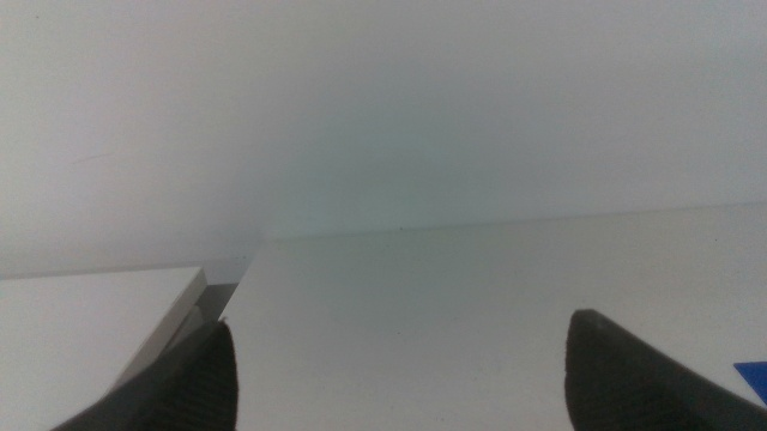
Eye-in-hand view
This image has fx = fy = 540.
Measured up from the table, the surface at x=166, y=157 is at 0.118m.
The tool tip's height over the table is 0.196m.
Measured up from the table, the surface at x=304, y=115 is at 0.151m.
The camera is 0.268m above the table.
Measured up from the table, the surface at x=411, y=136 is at 0.116m.
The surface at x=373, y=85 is 0.177m above the table.
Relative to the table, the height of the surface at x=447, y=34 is 0.221m.
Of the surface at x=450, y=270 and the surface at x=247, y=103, the surface at x=247, y=103 is higher.
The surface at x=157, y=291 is 0.000m above the table.
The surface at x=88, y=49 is 0.244m above the table.
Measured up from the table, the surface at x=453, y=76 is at 0.178m.
